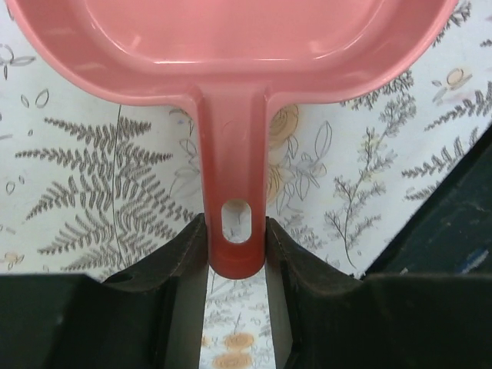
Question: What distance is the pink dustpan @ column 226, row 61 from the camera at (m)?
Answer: That's 0.125 meters.

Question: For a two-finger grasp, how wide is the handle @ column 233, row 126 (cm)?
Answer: About 2.5 centimeters.

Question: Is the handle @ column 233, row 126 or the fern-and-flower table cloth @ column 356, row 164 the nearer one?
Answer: The handle, it seems.

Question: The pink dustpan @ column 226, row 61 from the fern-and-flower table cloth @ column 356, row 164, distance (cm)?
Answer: 9.3 centimeters or so.

